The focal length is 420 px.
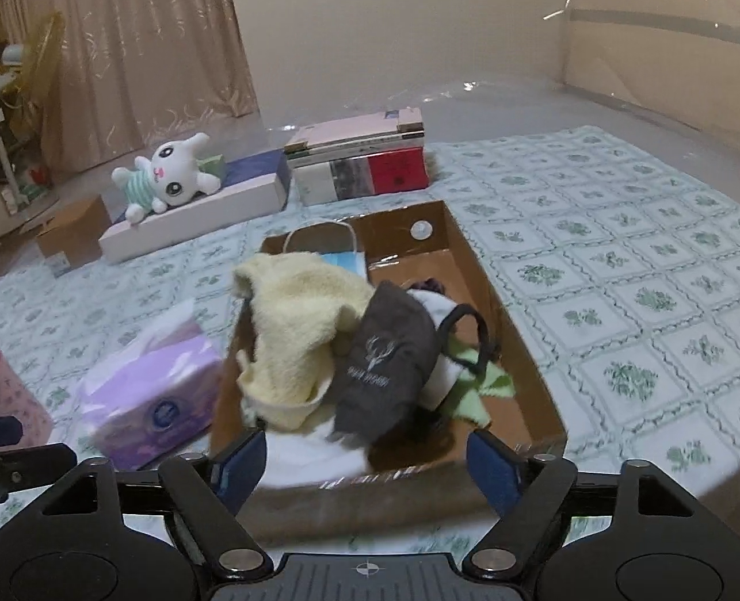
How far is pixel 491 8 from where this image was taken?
4.379 ft

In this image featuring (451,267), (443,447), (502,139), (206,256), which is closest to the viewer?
(443,447)

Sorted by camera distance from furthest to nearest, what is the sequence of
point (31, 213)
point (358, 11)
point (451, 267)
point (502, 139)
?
point (31, 213) → point (358, 11) → point (502, 139) → point (451, 267)

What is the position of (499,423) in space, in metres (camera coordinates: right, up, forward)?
(0.097, -0.090, 0.303)

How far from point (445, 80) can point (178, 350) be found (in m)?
1.511

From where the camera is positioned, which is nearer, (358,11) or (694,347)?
(694,347)

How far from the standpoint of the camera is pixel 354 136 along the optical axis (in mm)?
687

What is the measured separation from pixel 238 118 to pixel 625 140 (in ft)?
5.875

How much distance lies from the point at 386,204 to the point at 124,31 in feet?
6.996

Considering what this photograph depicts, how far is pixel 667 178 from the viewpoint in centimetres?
64.8

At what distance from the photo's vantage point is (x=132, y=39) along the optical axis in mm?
1729

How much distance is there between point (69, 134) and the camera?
190.6 cm

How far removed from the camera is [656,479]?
7.1 cm

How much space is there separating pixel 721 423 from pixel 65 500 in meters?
0.409

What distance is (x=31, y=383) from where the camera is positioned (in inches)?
18.05

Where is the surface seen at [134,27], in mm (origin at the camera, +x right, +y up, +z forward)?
(-1228, 1483, 1697)

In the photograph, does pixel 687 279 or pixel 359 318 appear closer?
pixel 359 318

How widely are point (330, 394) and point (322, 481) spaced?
0.089 meters

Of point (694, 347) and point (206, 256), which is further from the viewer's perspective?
point (206, 256)

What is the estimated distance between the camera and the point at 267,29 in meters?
1.281

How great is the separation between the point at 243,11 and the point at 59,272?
3.600 ft

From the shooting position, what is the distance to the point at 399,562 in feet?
0.172

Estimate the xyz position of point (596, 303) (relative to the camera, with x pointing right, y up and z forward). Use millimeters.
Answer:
(234, 0, 403)
